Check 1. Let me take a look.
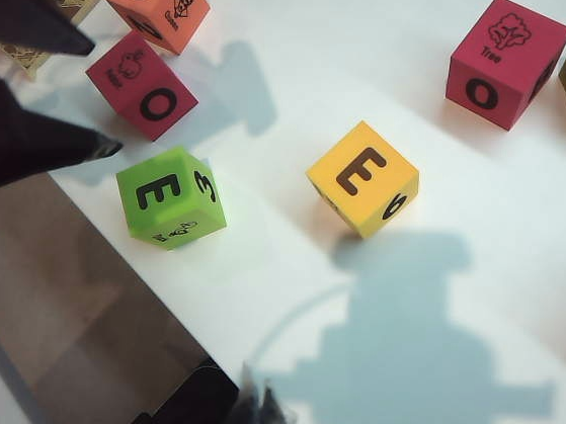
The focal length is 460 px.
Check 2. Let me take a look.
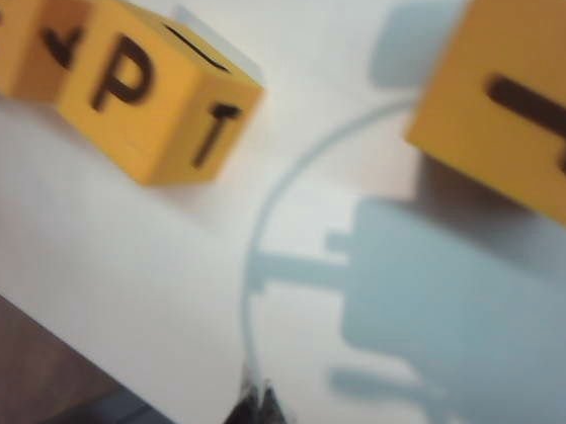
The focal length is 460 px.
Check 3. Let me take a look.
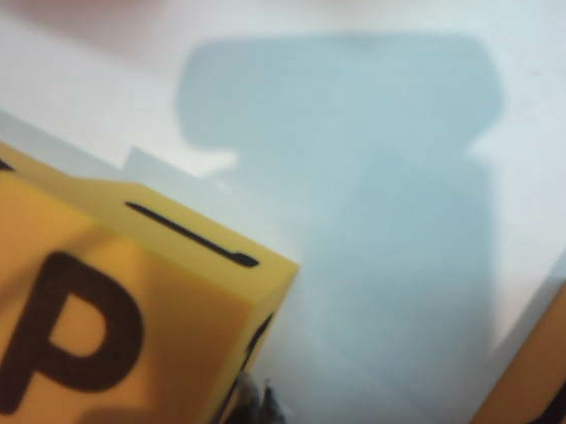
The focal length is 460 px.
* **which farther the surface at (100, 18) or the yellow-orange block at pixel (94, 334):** the surface at (100, 18)
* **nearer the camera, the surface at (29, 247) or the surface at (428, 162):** the surface at (29, 247)
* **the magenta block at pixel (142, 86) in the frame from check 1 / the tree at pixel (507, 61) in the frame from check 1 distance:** 247 millimeters
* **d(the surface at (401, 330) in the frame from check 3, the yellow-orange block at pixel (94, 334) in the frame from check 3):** 74 millimeters
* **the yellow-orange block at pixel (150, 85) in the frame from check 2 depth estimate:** 168 millimeters
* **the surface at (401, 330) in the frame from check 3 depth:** 118 millimeters
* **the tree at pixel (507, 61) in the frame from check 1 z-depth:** 274 millimeters
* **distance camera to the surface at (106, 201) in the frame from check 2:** 251 millimeters
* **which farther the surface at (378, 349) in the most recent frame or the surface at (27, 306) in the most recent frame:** the surface at (378, 349) in the most recent frame
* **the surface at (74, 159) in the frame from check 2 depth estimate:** 256 millimeters
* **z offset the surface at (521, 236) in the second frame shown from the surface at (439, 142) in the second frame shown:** 39 millimeters
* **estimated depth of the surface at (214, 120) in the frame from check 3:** 126 millimeters
